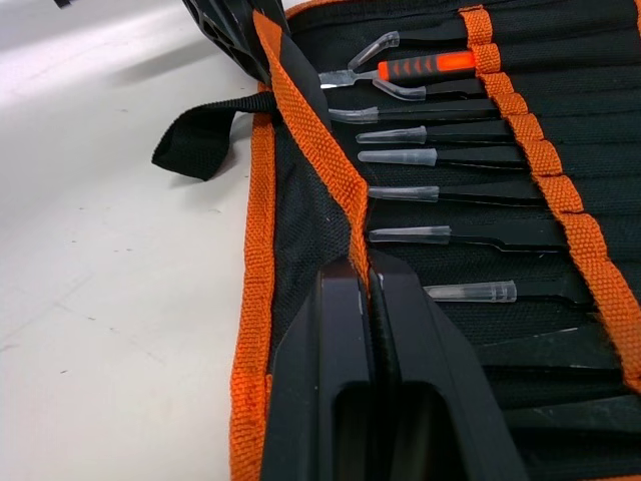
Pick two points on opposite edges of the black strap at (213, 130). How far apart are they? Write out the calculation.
True size ≈ 1.9 cm
Edge pixels: (190, 109), (229, 144)
Size in the image = √((229 - 190)² + (144 - 109)²) = 52 px
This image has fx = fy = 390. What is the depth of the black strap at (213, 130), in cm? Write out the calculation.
Depth = focal length × true size / size in the image = 390 × 1.9 / 52 = 14.2 cm
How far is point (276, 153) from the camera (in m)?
0.146
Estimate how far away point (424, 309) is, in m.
0.070
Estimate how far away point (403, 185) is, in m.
0.132
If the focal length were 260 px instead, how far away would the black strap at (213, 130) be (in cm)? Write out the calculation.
Depth = focal length × true size / size in the image = 260 × 1.9 / 52 = 9.5 cm
